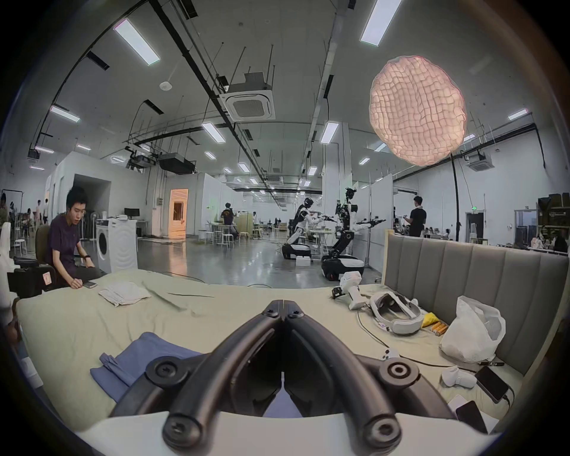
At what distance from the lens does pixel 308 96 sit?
4.143 metres

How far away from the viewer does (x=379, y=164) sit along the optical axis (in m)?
6.532

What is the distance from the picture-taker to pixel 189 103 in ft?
12.749

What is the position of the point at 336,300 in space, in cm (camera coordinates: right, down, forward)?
(28.2, 39.6, 84.7)

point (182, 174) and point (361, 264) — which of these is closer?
point (361, 264)

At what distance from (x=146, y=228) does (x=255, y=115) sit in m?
6.396

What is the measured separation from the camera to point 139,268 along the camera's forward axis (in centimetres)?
222.4

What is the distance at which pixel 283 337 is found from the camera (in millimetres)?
82

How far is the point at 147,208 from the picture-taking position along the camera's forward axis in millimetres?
5696

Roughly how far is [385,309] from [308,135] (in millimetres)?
6263

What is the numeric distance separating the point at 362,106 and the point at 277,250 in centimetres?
549.6

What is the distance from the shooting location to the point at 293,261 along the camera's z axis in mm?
3886

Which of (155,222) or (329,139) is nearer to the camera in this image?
(329,139)

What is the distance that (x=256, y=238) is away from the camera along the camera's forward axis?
6.908 m

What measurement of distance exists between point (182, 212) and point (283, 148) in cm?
538.0

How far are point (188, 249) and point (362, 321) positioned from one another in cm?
506.0

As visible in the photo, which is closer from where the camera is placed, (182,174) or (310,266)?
(310,266)

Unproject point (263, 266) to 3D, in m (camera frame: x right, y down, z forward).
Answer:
(-0.448, 0.774, 3.346)

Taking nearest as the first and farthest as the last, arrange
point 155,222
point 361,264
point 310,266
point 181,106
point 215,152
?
point 361,264 → point 310,266 → point 181,106 → point 155,222 → point 215,152

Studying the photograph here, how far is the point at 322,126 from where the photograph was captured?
18.273 feet

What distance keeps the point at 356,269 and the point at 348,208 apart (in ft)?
3.169

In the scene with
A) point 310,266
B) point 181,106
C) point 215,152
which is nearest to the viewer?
point 310,266

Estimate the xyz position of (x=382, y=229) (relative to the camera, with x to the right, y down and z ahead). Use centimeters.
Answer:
(174.8, 2.9, 270.1)
